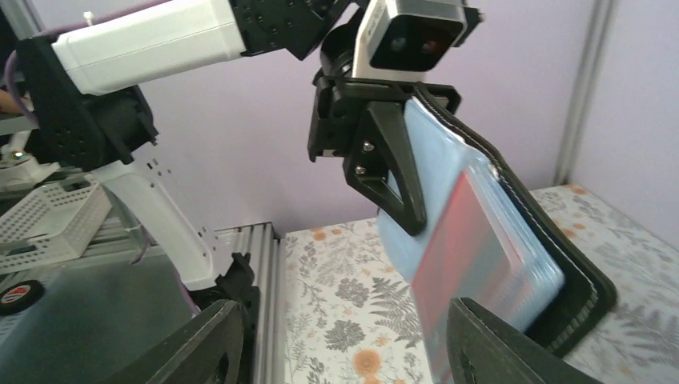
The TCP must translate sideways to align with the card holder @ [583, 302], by 6.6 centimetres to the right.
